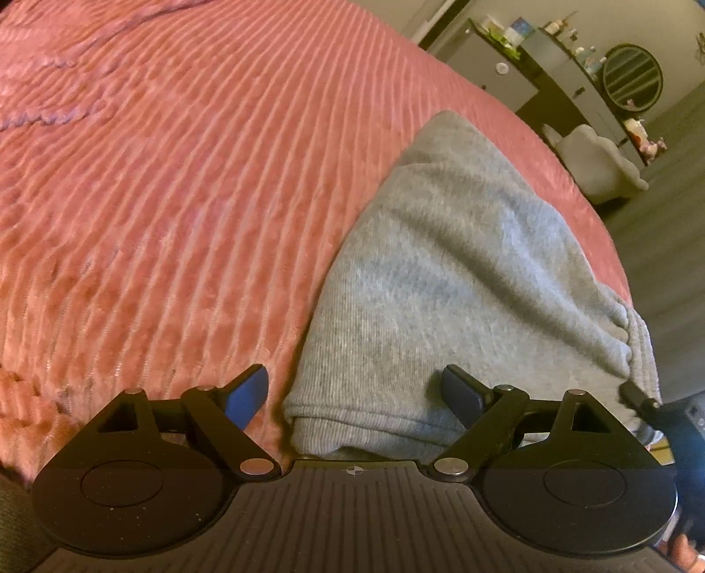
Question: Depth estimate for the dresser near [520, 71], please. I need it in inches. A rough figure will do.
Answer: 47

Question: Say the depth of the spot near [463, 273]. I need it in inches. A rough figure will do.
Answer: 7

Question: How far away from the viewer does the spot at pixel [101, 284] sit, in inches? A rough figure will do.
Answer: 5

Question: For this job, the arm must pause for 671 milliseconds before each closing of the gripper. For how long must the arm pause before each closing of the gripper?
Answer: The arm must pause for 671 milliseconds.

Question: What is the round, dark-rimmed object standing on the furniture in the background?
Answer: A round mirror.

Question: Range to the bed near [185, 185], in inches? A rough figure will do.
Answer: 7

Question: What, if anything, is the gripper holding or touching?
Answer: The gripper does not appear to be grasping anything, as its jaws are open in front of a grey piece of cloth.

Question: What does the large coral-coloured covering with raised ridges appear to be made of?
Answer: It appears to be made of soft, ribbed fabric.

